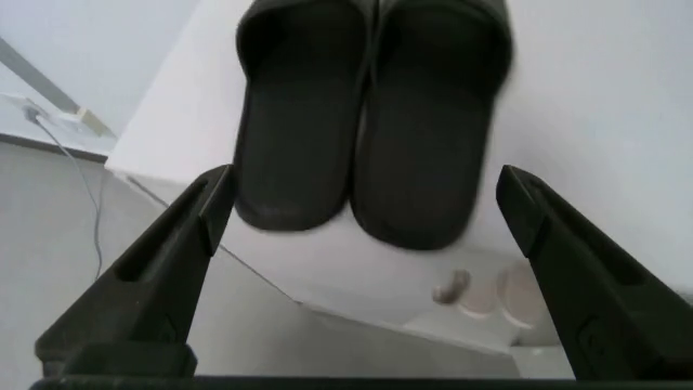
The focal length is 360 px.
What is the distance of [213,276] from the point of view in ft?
3.583

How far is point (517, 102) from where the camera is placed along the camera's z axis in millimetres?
305

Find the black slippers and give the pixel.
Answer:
(368, 119)

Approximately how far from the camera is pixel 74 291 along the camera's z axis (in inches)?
46.14
